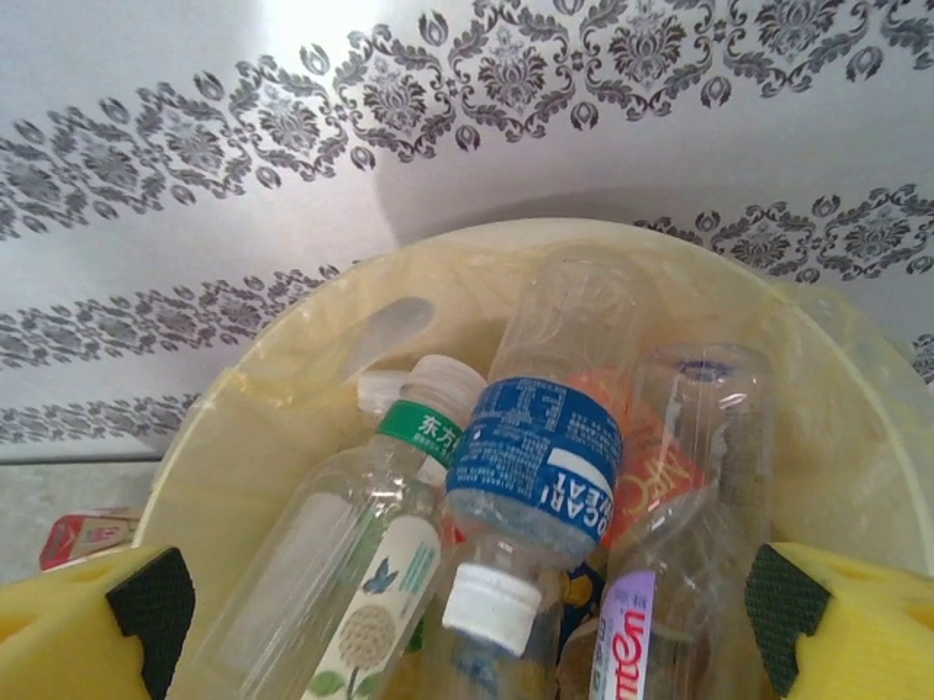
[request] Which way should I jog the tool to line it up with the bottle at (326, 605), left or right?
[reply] Left
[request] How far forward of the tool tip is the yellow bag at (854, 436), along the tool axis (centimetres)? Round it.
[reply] 8 centimetres
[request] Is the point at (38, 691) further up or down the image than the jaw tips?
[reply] Down
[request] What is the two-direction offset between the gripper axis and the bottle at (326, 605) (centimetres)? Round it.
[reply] 5 centimetres left and 9 centimetres down
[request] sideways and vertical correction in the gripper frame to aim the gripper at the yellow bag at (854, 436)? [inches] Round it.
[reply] 5 inches right, 1 inch down
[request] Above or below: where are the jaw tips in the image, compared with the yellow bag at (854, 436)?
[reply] Below
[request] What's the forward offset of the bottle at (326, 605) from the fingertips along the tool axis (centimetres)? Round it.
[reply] 7 centimetres
